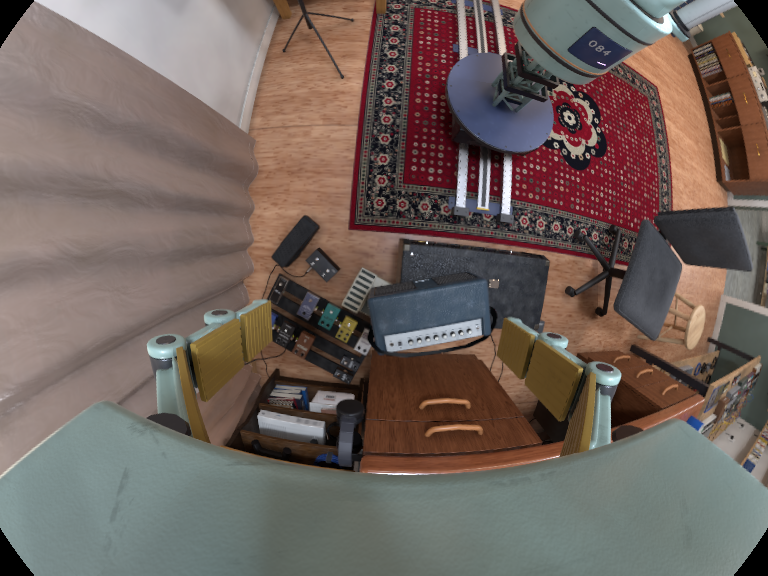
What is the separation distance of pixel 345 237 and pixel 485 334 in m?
0.737

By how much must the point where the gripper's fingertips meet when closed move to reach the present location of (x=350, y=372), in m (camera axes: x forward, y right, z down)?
(1.078, -0.165, 0.378)

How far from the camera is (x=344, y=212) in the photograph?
1193 millimetres

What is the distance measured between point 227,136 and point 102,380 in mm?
954

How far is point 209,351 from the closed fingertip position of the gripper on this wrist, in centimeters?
12.3

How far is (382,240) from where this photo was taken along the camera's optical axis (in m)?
1.219

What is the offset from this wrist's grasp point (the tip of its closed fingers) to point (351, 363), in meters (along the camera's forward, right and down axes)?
(1.039, -0.155, 0.321)

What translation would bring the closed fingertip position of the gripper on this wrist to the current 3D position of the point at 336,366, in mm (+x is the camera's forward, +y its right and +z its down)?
(1070, -232, 347)

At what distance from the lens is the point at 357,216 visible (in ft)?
3.912

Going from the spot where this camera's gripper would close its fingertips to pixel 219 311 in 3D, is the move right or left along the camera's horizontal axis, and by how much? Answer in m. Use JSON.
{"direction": "left", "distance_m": 0.105}

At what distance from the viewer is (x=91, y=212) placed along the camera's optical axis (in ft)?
1.077

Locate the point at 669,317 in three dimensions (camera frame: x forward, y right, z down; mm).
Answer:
(1320, 2296, 237)

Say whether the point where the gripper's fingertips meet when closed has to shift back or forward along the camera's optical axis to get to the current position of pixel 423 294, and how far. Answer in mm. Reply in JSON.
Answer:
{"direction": "forward", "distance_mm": 603}

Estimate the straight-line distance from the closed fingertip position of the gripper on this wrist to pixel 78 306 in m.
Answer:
0.633

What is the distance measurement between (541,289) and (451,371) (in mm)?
513

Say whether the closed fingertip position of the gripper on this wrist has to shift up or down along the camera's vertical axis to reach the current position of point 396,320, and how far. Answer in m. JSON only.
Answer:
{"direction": "down", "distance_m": 0.066}

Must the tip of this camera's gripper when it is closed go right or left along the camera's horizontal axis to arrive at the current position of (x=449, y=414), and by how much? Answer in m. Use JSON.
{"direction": "right", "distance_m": 0.207}

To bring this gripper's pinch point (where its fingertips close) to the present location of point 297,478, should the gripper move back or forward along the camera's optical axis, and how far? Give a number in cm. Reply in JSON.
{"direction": "back", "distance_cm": 17.3}

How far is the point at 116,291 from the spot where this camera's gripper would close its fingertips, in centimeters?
66.7

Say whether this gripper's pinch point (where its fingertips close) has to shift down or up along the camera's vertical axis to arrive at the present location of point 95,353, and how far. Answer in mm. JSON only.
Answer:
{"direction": "down", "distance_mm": 115}
